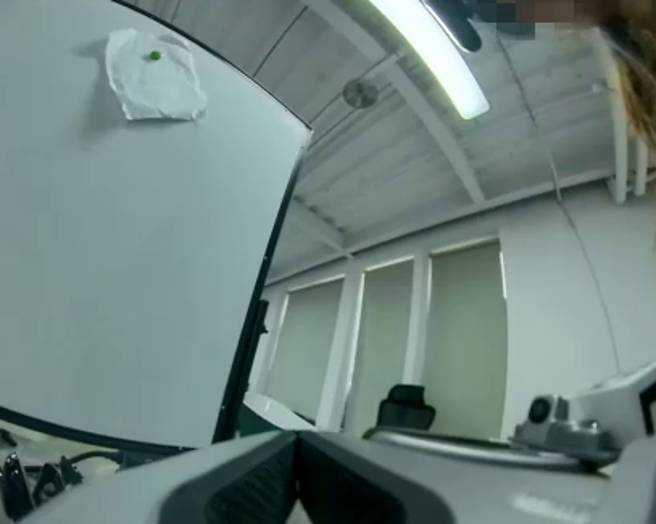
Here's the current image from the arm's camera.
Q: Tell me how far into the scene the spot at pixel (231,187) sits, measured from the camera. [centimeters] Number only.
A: 46.3
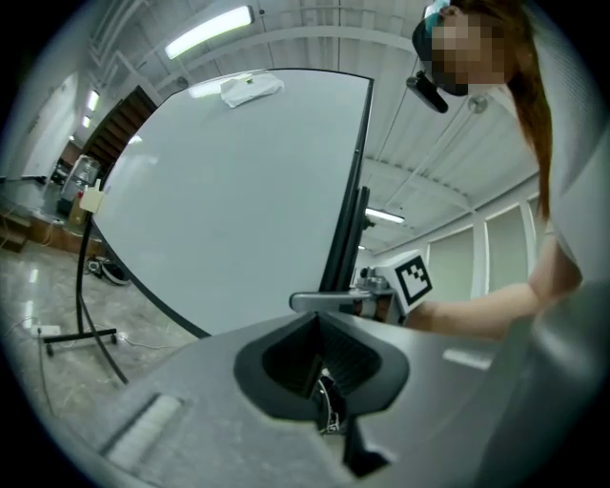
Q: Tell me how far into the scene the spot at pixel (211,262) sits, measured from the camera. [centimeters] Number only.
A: 20.4
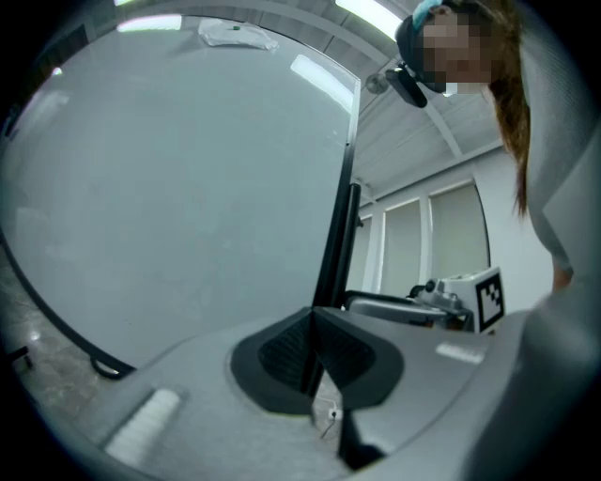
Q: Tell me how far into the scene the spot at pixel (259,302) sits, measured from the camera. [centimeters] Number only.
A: 13.0
